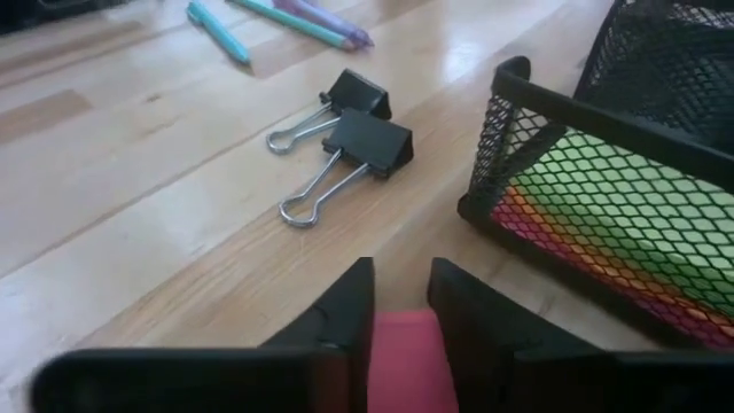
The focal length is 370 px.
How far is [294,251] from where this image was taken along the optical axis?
0.095m

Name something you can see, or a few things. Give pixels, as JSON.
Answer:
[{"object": "pink eraser", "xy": [404, 356]}]

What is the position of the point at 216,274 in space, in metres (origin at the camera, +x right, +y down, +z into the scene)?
(-0.037, 0.016, 0.090)

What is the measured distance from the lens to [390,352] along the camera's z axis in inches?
3.01

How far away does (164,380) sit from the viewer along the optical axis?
36 millimetres

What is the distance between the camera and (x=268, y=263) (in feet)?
0.302

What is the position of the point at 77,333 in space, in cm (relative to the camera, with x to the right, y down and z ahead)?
(-6.8, 2.9, 8.6)

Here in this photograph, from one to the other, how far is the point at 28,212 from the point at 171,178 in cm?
4.4

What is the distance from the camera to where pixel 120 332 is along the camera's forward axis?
0.085 metres

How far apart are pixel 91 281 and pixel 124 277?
1.0 centimetres

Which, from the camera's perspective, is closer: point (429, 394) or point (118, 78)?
point (429, 394)

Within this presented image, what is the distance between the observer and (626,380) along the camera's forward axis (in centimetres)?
3.6

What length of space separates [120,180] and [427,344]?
4.40 inches

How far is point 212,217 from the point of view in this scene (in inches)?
4.23

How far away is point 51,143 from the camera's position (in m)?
0.141

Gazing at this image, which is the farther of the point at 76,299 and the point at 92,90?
the point at 92,90

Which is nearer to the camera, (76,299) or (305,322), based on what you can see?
(305,322)
